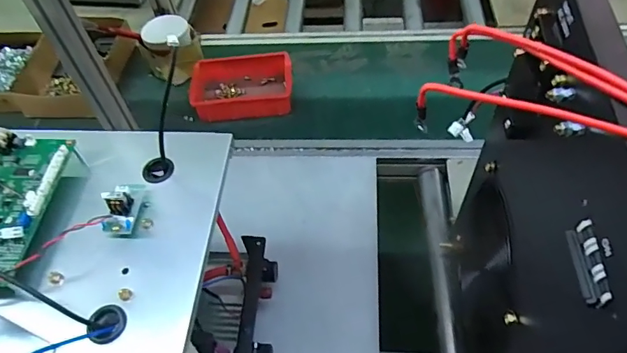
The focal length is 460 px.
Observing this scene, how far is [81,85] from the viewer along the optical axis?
2.502 feet

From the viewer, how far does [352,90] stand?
3.185 ft

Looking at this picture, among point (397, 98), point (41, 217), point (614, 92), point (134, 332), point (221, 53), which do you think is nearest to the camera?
point (614, 92)

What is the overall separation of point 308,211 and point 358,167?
12.7cm

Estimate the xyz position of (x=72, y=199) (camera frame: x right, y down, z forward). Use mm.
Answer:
(-233, 22, 444)

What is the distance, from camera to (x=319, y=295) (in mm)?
702

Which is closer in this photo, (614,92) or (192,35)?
(614,92)

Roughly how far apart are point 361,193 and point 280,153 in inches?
6.89

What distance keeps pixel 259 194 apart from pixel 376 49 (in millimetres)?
454

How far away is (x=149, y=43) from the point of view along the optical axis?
3.191 ft

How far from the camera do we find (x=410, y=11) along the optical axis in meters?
1.154

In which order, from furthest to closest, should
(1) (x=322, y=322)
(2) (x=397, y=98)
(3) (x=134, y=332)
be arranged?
(2) (x=397, y=98) → (1) (x=322, y=322) → (3) (x=134, y=332)

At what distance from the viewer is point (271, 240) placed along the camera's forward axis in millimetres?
752

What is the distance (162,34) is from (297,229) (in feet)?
1.741

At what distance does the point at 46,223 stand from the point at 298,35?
0.806m

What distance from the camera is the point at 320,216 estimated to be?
0.792m

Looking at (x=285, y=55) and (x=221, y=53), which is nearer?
(x=285, y=55)

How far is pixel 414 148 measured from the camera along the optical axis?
84.5 cm

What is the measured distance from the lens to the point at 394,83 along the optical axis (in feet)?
3.182

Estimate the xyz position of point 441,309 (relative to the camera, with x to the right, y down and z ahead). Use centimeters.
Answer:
(19.6, 20.4, 70.8)

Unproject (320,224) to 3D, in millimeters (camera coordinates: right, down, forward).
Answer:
(11, 82, 781)

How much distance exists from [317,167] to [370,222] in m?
0.147

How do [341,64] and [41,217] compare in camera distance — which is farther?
[341,64]
